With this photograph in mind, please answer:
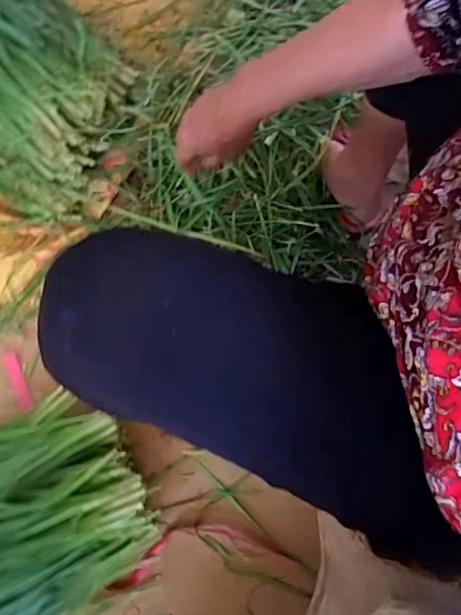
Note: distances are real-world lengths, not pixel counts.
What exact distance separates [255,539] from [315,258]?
426 millimetres

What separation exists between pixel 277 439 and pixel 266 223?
0.454 meters

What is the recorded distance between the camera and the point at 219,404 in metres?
0.386

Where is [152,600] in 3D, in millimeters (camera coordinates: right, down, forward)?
(-113, 411, 701)

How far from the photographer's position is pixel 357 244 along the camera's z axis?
33.81 inches

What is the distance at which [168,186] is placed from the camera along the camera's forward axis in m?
0.783

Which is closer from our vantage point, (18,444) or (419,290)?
(419,290)

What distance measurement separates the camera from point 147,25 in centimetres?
89.1

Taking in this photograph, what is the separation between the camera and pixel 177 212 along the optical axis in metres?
0.780

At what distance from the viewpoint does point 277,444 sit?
15.12 inches

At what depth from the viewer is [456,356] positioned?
285mm

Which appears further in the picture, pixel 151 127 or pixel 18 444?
pixel 151 127

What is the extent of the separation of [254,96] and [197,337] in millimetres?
242

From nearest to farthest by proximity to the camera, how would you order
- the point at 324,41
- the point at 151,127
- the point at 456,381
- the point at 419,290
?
the point at 456,381, the point at 419,290, the point at 324,41, the point at 151,127

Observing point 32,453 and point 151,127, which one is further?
point 151,127

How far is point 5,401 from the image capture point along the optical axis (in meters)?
0.730

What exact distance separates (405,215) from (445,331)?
0.139m

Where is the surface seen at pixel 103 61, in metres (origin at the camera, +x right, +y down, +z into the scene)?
(-0.201, -0.384, 0.756)

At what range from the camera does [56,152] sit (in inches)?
25.89

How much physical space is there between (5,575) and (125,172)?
58.7cm

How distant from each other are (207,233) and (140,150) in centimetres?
17.1

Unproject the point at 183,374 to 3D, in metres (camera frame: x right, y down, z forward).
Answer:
(-0.038, 0.051, 0.382)

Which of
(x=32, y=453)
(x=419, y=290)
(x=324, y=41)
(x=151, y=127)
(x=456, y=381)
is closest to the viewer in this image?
(x=456, y=381)
